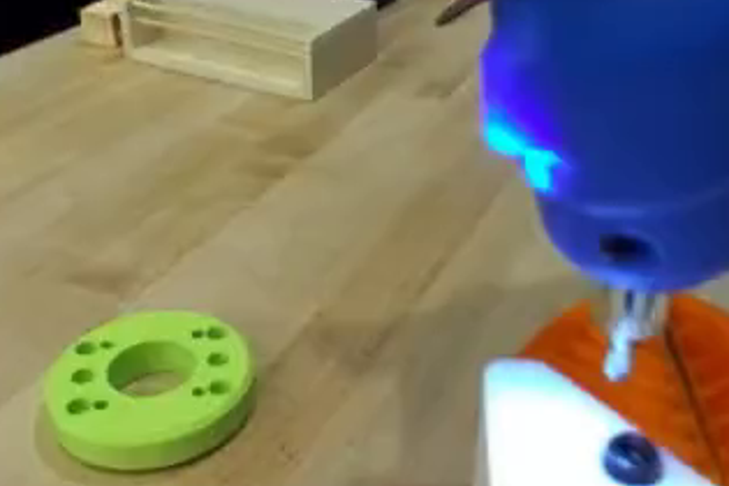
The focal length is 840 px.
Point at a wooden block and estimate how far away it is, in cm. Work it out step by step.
Pixel: (237, 28)
Edge pixels: (123, 8), (373, 57)
Span in the image = √((373 - 123)² + (57 - 8)²) = 255 px
Real span ≈ 21.2 cm
Depth = focal length · real span / span in the image = 840 · 21.2 / 255 = 69.8 cm
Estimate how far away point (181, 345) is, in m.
0.390
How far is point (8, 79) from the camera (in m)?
0.675
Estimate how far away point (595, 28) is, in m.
0.085
